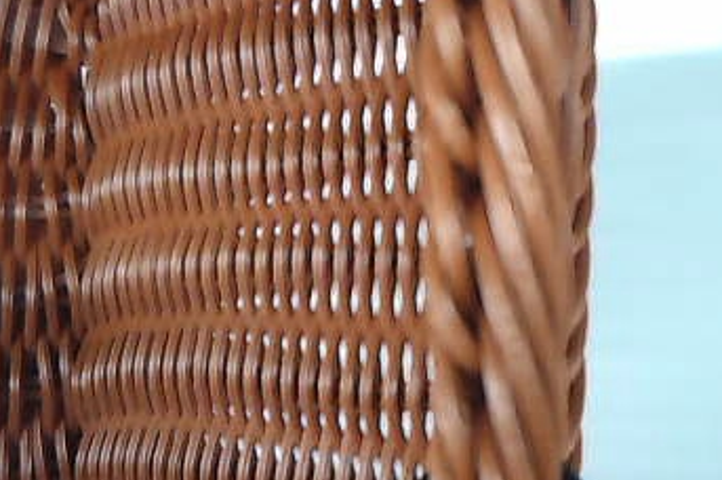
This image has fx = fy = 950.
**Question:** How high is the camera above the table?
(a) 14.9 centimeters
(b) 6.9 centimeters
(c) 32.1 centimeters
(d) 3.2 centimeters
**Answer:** c

